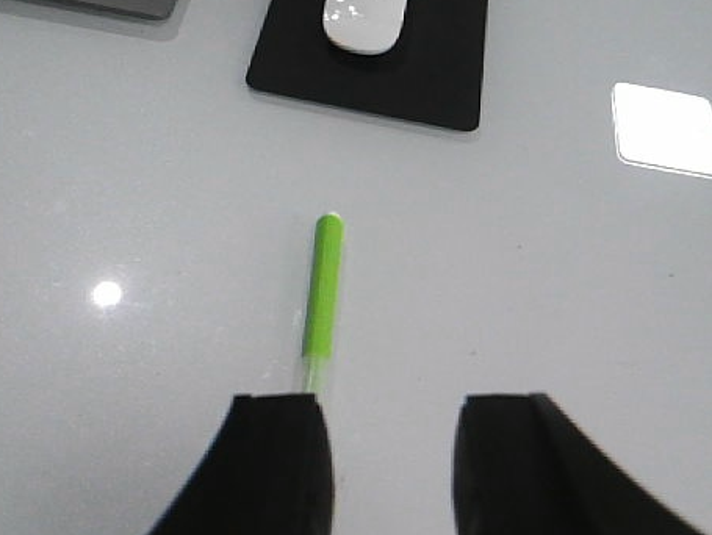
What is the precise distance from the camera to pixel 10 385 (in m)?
0.39

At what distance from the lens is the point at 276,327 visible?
1.393ft

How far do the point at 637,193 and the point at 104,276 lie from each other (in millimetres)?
344

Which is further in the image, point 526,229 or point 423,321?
point 526,229

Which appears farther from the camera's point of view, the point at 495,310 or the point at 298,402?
the point at 495,310

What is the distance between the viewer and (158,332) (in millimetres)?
414

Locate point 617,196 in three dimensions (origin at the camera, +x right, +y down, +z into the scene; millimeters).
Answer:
(175, -48, 512)

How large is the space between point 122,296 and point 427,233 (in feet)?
0.60

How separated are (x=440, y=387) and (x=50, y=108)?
0.30m

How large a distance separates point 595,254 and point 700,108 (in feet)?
0.59

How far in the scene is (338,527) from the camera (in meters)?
0.37

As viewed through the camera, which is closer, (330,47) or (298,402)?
(298,402)

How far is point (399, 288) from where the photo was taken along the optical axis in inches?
17.69

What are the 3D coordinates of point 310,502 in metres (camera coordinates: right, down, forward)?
(-0.005, 0.027, 0.089)

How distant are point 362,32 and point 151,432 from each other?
31.1 cm

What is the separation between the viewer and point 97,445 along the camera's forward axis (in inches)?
14.86

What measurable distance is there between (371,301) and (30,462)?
0.625 feet

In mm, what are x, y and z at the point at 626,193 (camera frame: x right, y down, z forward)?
(182, -50, 515)

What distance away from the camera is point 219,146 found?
1.609 ft

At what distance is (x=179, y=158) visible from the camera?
0.48 m

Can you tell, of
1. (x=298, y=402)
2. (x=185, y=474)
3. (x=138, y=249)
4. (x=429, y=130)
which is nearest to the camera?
(x=298, y=402)

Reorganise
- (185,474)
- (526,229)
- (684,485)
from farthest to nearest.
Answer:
1. (526,229)
2. (684,485)
3. (185,474)

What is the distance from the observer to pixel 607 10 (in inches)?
24.67
